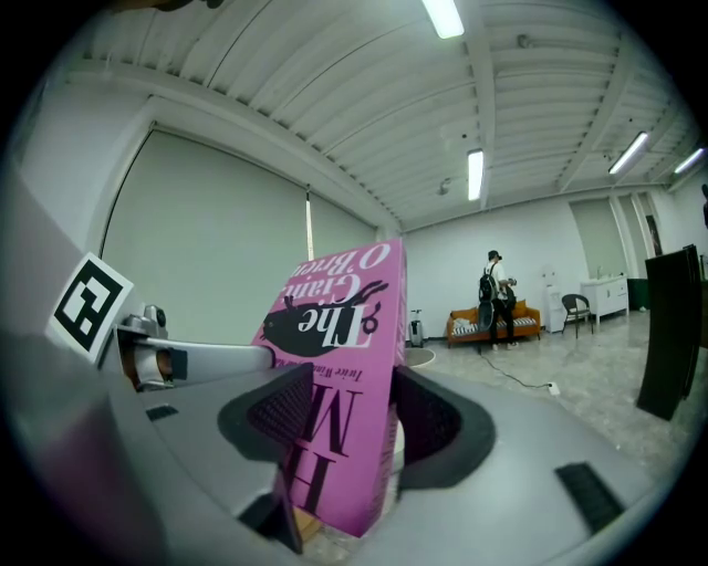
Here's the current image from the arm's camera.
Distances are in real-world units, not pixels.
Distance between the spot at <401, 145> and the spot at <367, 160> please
About 1.6 feet.

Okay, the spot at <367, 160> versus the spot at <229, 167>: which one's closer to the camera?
The spot at <229, 167> sits closer.

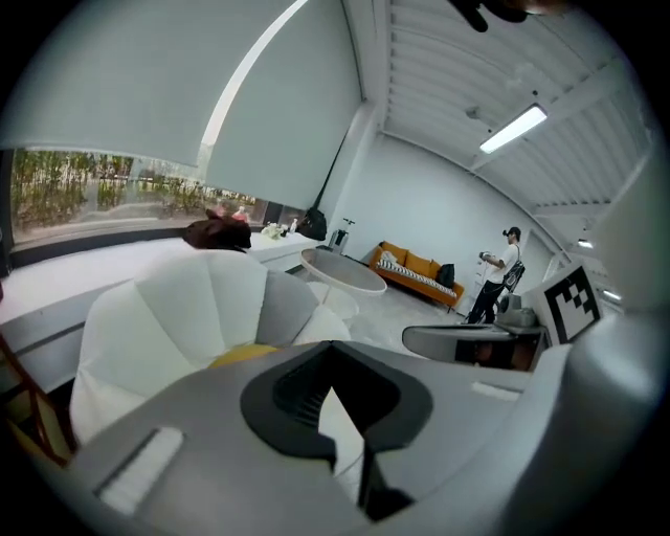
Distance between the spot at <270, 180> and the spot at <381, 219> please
About 7.9 feet.

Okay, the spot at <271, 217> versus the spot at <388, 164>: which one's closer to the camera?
The spot at <271, 217> sits closer.

